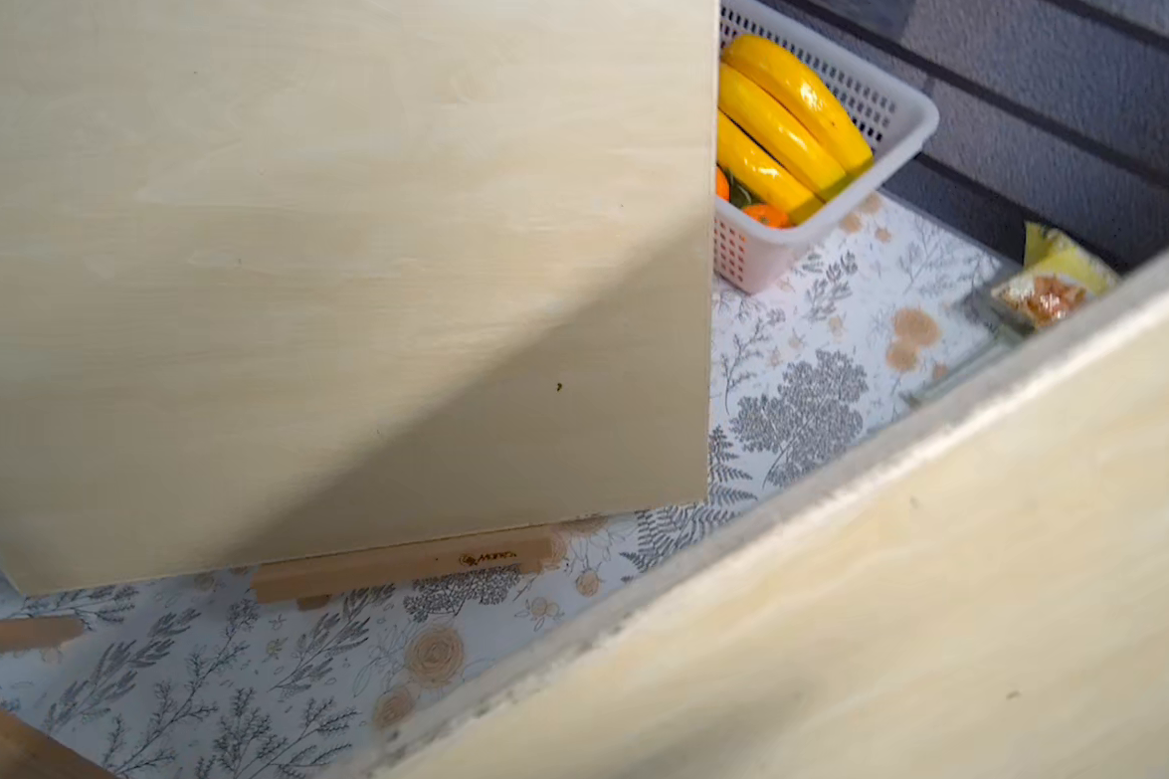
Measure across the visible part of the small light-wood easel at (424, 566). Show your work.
Actual size ~ 19.7 cm
Edges: (254, 591), (560, 547)
Apparent size = sqrt((560 - 254)**2 + (591 - 547)**2) = 309 px
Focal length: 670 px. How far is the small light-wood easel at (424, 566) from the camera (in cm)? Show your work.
Distance from the camera = focal length * actual size / apparent size = 670 * 19.7 / 309 = 42.7 cm
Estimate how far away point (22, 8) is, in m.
0.28
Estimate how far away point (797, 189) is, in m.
0.65
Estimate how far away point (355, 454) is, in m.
0.41
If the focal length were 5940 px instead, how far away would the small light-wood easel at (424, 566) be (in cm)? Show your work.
Distance from the camera = focal length * actual size / apparent size = 5940 * 19.7 / 309 = 378.7 cm
